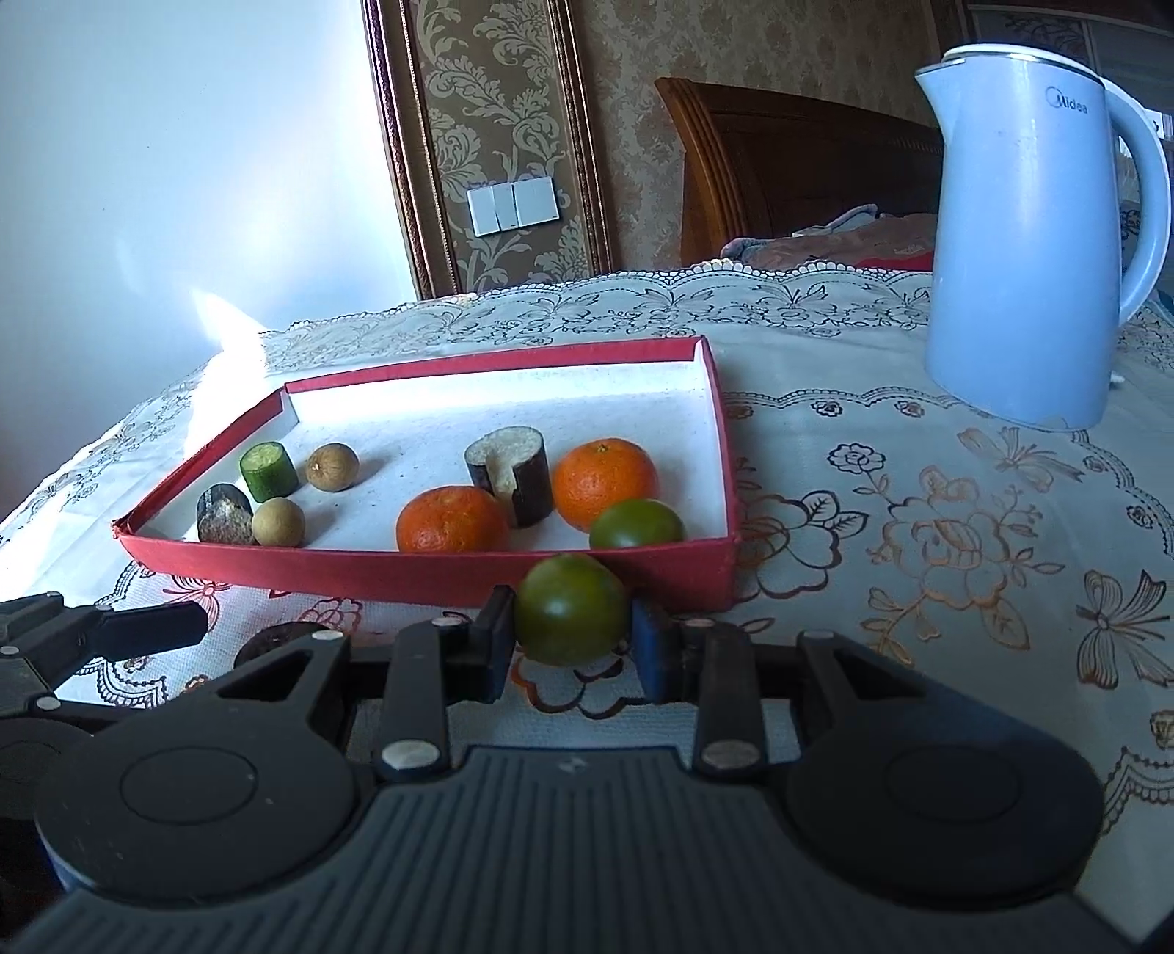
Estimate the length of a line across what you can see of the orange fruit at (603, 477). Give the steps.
True size ≈ 4.2 cm
Edge pixels: (554, 503), (648, 455)
Size in pixels = √((648 - 554)² + (503 - 455)²) = 106 px
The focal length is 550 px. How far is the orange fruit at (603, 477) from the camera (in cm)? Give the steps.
Depth = focal length × true size / size in pixels = 550 × 4.2 / 106 = 21.8 cm
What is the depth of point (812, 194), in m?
1.211
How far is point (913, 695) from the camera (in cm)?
6.3
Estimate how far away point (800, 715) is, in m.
0.076
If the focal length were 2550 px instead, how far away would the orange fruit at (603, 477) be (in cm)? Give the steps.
Depth = focal length × true size / size in pixels = 2550 × 4.2 / 106 = 101.0 cm
